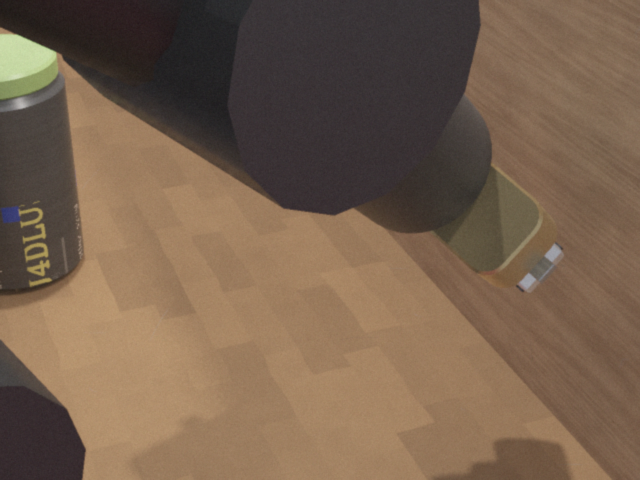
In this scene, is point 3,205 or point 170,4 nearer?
point 170,4

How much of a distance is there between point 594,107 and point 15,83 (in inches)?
13.56

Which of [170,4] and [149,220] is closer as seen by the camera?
[170,4]

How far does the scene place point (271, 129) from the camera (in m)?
0.277

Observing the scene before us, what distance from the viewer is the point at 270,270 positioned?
0.755 meters

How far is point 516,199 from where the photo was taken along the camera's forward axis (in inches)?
16.88

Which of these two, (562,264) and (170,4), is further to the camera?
(562,264)

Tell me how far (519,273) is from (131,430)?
0.881 ft

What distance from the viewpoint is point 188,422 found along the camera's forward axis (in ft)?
2.019

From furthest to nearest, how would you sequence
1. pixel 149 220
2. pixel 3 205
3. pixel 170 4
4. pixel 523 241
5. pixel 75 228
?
1. pixel 149 220
2. pixel 75 228
3. pixel 3 205
4. pixel 523 241
5. pixel 170 4

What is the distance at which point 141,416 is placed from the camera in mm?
619

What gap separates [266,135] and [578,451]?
386mm

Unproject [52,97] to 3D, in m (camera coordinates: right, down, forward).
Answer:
(-0.168, -0.089, 0.678)

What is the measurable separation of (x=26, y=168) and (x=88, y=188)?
6.85 inches

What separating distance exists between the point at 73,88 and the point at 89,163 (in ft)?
0.535

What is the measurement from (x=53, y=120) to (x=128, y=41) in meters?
0.425

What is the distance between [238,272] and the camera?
75.2cm

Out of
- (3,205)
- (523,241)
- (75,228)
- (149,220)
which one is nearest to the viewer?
(523,241)

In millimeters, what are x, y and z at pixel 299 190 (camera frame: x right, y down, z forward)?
(-6, -13, 293)

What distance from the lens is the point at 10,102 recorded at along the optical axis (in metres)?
0.660

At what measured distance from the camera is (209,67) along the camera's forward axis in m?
0.268

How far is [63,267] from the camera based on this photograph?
0.733 metres

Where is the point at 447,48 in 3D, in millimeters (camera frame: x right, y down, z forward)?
(36, -55, 308)
